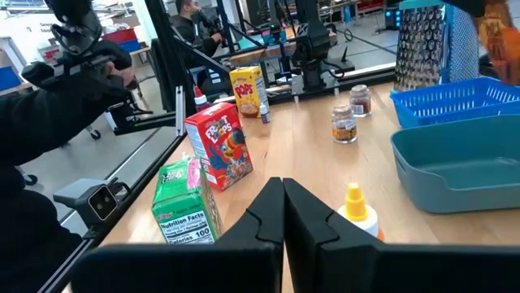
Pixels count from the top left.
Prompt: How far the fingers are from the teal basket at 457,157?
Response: 33.3 cm

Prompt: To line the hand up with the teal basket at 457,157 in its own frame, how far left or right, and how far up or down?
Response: right: 24.4 cm, then down: 7.7 cm

